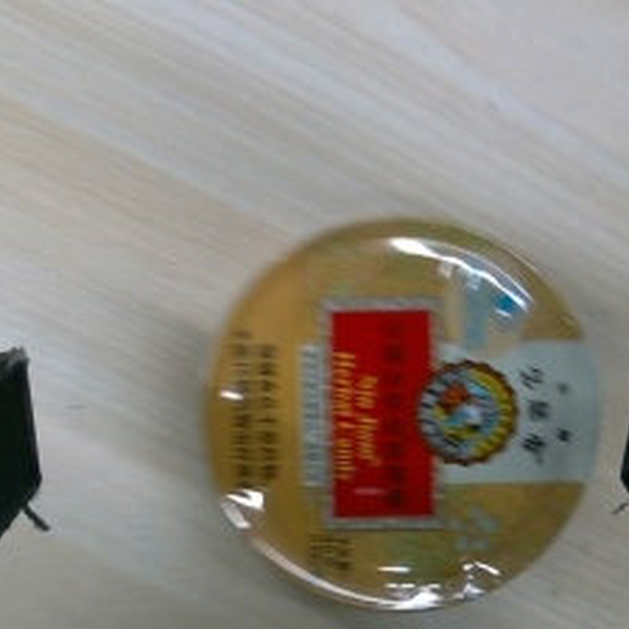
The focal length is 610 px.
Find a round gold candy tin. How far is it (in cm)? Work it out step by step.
Position in the image: (401, 395)
Edge pixels: (208, 415), (596, 415)
Size in the image = 596 - 208 = 388 px
Physical size ≈ 6.8 cm
Distance from the camera = focal length * physical size / size in the image = 610 * 6.8 / 388 = 10.7 cm
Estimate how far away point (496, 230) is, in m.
0.127
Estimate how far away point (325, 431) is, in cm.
10.5
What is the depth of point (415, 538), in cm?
10.5
